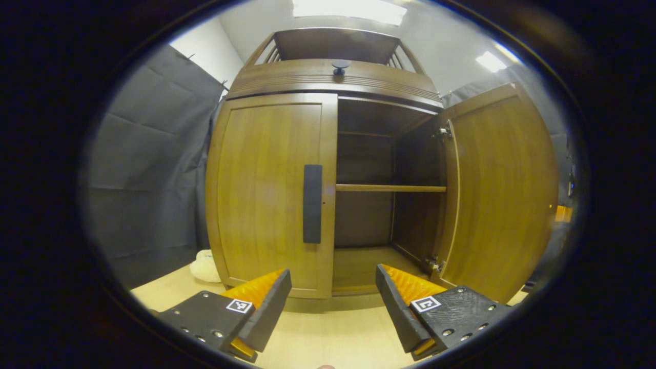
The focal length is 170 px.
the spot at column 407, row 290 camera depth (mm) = 77
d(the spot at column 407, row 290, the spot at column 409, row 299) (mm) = 12
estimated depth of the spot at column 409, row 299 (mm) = 66
